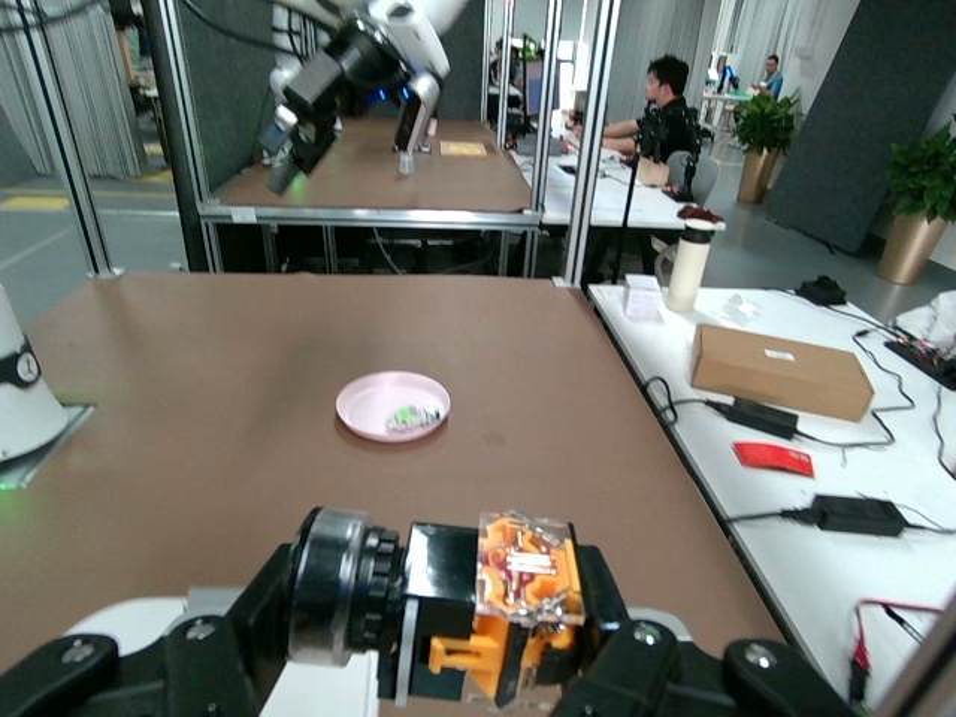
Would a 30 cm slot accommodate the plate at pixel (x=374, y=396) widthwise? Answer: yes
